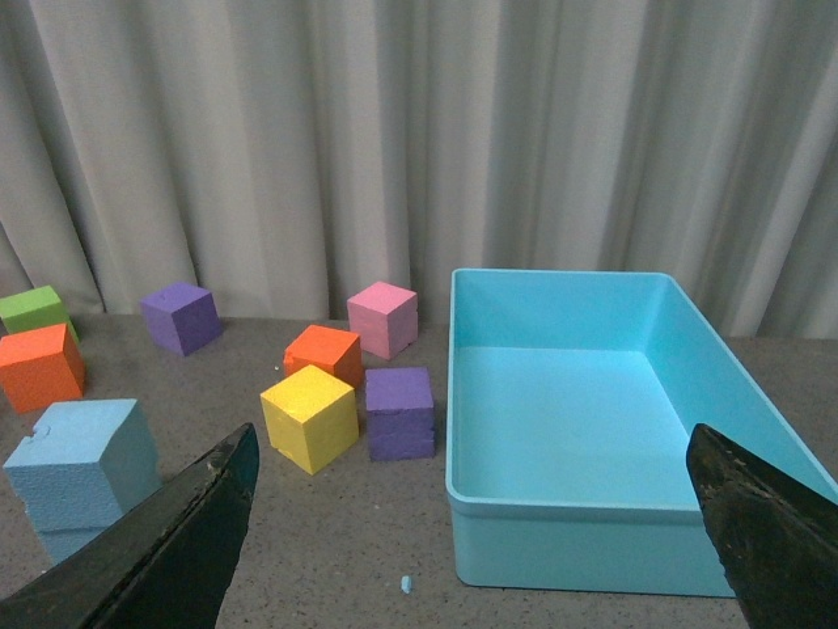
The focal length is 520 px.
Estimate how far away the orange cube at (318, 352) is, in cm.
53.4
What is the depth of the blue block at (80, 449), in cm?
35.5
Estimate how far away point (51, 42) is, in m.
0.525
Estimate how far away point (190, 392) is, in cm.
56.6
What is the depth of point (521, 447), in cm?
48.5
